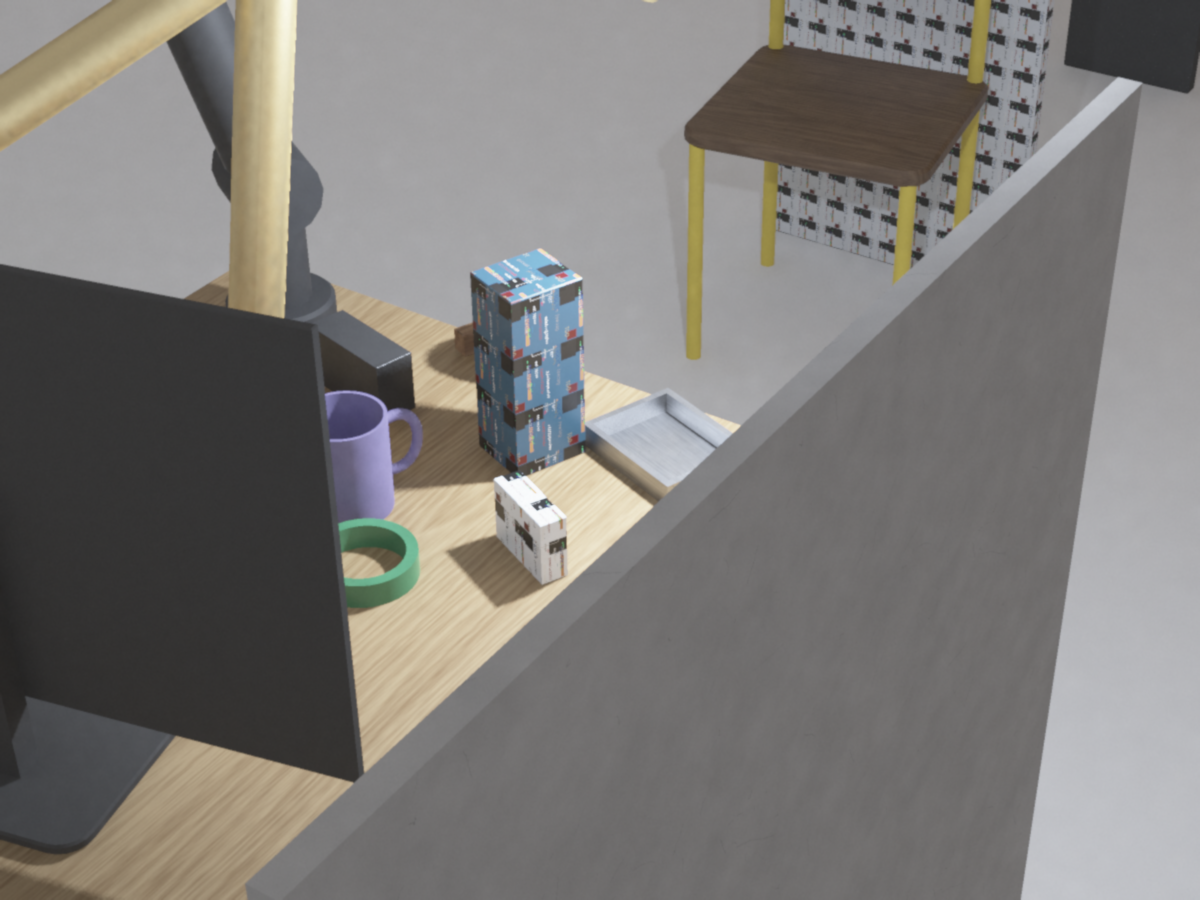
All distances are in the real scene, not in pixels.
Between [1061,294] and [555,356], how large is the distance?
489mm

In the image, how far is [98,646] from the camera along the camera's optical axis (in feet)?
4.923

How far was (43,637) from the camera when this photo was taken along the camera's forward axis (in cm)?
151.8

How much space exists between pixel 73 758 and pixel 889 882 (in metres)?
0.662

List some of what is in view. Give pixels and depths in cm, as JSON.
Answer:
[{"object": "box", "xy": [529, 361], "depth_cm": 185.2}, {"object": "mug", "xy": [365, 453], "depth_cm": 181.3}]

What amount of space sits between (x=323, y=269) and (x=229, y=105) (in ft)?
6.940

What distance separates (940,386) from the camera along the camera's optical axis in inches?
55.73

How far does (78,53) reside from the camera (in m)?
1.670

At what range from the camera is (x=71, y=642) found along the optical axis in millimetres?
1509

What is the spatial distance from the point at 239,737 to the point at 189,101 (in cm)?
344.9

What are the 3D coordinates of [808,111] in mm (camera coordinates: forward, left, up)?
(3577, -363, 589)

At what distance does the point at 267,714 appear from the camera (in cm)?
147.4

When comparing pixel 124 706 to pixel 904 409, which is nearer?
pixel 904 409

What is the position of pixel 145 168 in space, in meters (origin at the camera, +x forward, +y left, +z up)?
(4.446, 0.984, 0.609)

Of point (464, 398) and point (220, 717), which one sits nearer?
point (220, 717)

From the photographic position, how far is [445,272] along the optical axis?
405.5 cm

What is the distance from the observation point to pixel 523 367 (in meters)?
1.852

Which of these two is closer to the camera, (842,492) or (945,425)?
(842,492)
